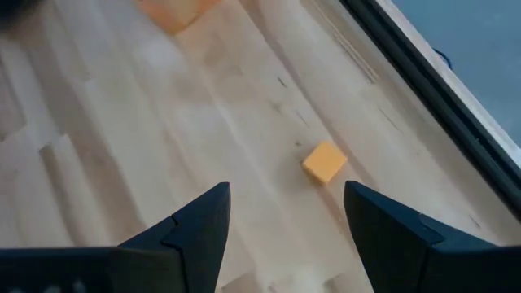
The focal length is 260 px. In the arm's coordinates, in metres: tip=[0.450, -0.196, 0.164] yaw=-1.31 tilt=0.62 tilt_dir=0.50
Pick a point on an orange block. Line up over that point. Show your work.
Orange block: at (326, 159)
Spot straight below the gripper: (303, 203)
Offset right in the image ≈ 0.024 m
Offset up in the image ≈ 0.039 m
Image right, in the arm's axes = (cos(yaw), sin(yaw)) = (cos(-1.31), sin(-1.31)) = (0.258, -0.966)
Image up, in the arm's axes = (-sin(yaw), cos(yaw)) = (0.966, 0.258)
Move = offset right × image right + offset up × image up = 0.024 × (0.258, -0.966) + 0.039 × (0.966, 0.258) = (0.044, -0.013) m
New position = tip + move = (0.450, -0.196) + (0.044, -0.013) = (0.494, -0.209) m
Distance to move = √(0.044² + (-0.013)²) = 0.046 m
Lined up already (within 0.02 m)? 0.046 ≥ 0.02, so no
